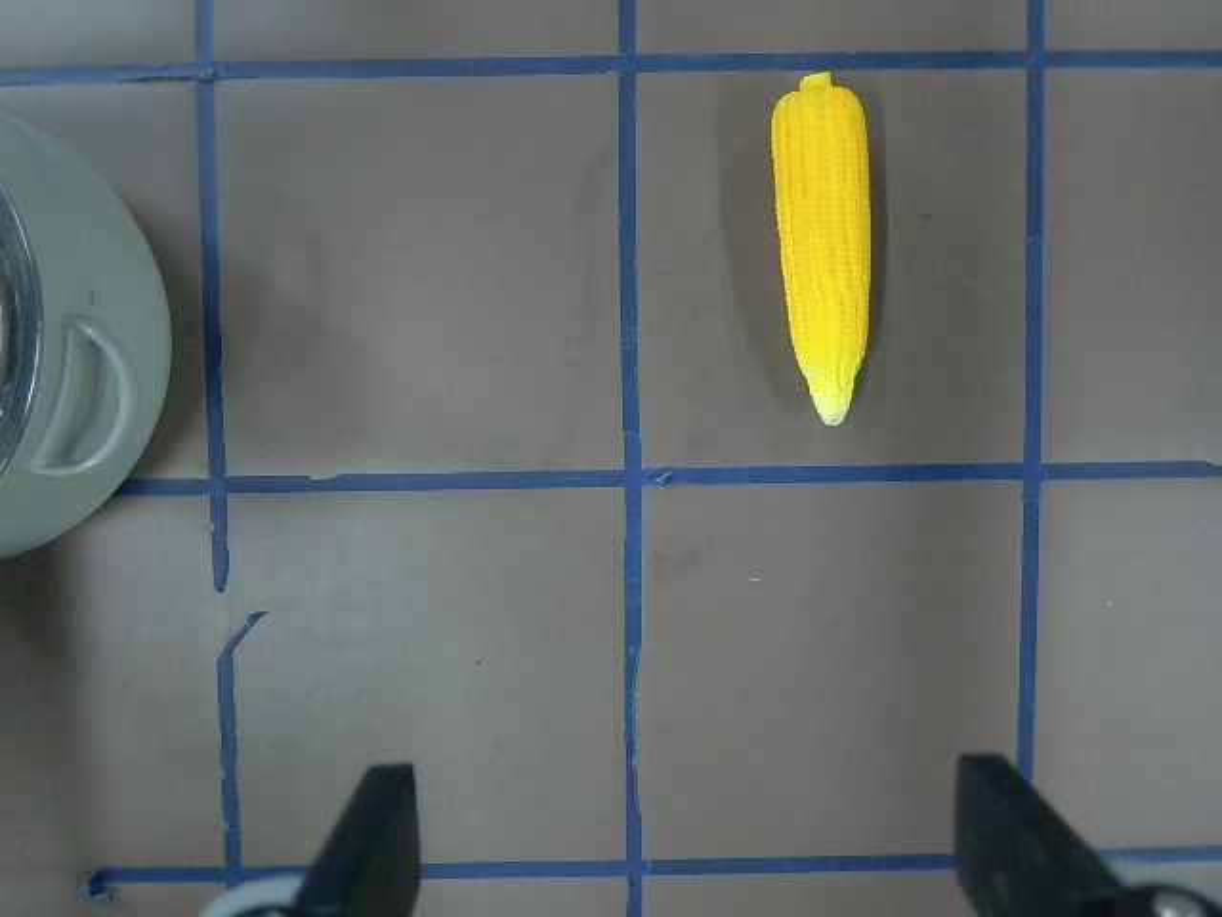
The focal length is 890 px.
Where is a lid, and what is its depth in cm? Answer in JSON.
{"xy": [20, 277], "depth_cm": 38.3}
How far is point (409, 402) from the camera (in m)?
0.52
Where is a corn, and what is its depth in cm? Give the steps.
Position in the image: (821, 161)
Endpoints: (814, 75), (839, 422)
Span in the image = sqrt((839 - 814)^2 + (422 - 75)^2) = 348 px
Physical span: about 19.1 cm
Depth = focal length * physical span / span in the image = 890 * 19.1 / 348 = 48.8 cm
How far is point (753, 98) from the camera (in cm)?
51.1
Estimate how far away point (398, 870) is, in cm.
13.4
